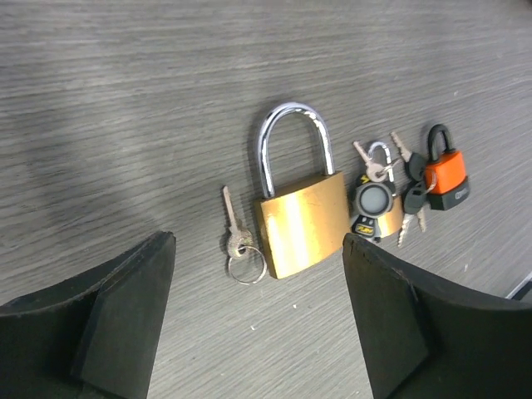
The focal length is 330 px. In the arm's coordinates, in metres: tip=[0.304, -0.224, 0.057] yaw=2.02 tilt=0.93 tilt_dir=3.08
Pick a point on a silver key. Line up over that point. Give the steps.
Silver key: at (241, 237)
Spot straight below the gripper: (219, 227)
Gap right in the image ≈ 0.014 m
Gap up in the image ≈ -0.007 m
Image right, in the arm's axes = (cos(yaw), sin(yaw)) = (cos(2.02), sin(2.02)) = (-0.434, 0.901)
Image up, in the arm's axes = (-sin(yaw), cos(yaw)) = (-0.901, -0.434)
Move = gap right × image right + gap up × image up = 0.014 × (-0.434, 0.901) + (-0.007) × (-0.901, -0.434) = (0.000, 0.016) m
New position = tip + move = (0.304, -0.224) + (0.000, 0.016) = (0.304, -0.208) m
Distance to move = √(0.000² + 0.016²) = 0.016 m
Lined up already (within 0.02 m)? 0.016 < 0.02, so yes
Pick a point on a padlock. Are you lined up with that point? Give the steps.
Padlock: at (303, 218)
Spot straight below the gripper: (219, 227)
Gap right in the image ≈ 0.047 m
Gap up in the image ≈ 0.004 m
Image right, in the arm's axes = (cos(yaw), sin(yaw)) = (cos(2.02), sin(2.02)) = (-0.434, 0.901)
Image up, in the arm's axes = (-sin(yaw), cos(yaw)) = (-0.901, -0.434)
Move = gap right × image right + gap up × image up = 0.047 × (-0.434, 0.901) + 0.004 × (-0.901, -0.434) = (-0.024, 0.041) m
New position = tip + move = (0.304, -0.224) + (-0.024, 0.041) = (0.280, -0.183) m
Distance to move = √((-0.024)² + 0.041²) = 0.048 m
Lined up (within 0.02 m)? 0.048 ≥ 0.02, so no
